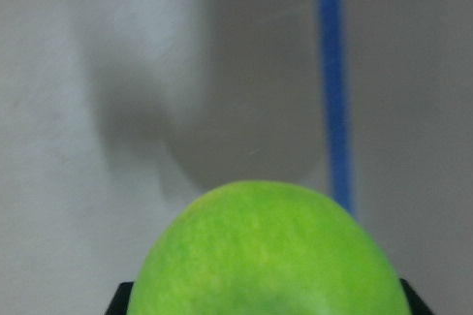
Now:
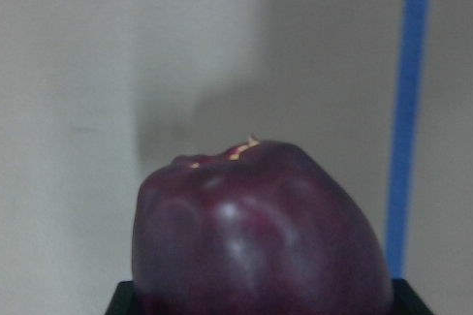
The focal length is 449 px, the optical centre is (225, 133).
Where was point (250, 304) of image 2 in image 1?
out of view
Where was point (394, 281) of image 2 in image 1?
on the gripper
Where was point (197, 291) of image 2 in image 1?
out of view
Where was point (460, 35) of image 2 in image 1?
out of view
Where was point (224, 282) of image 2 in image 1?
out of view
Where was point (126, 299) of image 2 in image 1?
on the gripper
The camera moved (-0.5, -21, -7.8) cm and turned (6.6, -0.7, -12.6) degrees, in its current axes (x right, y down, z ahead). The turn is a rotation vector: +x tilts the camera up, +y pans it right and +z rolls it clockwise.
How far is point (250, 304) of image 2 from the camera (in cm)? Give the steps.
Match in image 1: out of view, so can't triangulate
Depth ≈ 14.2 cm
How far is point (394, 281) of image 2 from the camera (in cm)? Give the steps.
Match in image 1: it moves with the camera, so can't triangulate
Depth ≈ 14.4 cm
